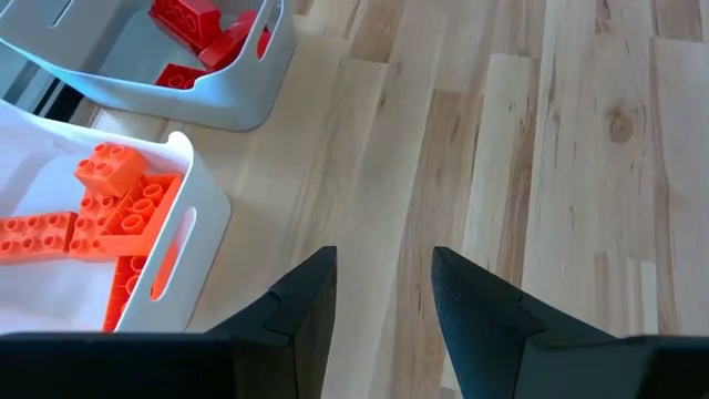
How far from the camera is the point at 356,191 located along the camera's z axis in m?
0.28

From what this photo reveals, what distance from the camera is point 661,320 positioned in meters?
0.23

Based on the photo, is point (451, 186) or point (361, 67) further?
point (361, 67)

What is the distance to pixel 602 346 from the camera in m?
0.04

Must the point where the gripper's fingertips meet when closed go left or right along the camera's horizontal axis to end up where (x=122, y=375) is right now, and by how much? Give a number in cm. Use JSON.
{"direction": "left", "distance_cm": 3.4}

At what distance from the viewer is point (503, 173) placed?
0.28m

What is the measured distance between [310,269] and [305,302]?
1.8 centimetres

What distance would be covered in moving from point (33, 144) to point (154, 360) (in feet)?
1.16

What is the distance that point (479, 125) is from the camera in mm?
293

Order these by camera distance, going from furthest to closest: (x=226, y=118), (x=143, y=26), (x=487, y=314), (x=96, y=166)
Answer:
(x=143, y=26) > (x=226, y=118) > (x=96, y=166) > (x=487, y=314)

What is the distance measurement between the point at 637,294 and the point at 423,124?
0.19m

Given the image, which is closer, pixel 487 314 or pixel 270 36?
pixel 487 314

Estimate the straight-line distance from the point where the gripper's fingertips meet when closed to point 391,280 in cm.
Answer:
15.1

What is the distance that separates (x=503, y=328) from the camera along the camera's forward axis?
6.6 centimetres

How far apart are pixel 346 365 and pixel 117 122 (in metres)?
0.28

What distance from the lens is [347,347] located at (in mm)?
242

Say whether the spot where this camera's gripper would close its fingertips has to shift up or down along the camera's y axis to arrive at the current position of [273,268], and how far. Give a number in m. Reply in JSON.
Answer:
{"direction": "down", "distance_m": 0.029}

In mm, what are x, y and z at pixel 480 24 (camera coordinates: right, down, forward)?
(114, -164, 329)

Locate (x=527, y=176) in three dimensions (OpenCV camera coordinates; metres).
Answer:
(0.131, -0.020, 0.275)

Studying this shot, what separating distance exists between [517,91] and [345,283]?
0.702 feet

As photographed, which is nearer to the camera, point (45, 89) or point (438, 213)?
point (438, 213)

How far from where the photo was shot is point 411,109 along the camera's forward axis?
30.3 cm

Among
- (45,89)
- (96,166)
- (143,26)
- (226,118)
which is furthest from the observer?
(143,26)

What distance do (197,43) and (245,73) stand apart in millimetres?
102

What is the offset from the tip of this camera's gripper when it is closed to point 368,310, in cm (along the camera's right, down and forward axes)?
(-0.2, 5.6, 14.0)

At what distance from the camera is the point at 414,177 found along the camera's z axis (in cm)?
28.1

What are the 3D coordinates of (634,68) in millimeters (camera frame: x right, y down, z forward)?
(236, -114, 302)
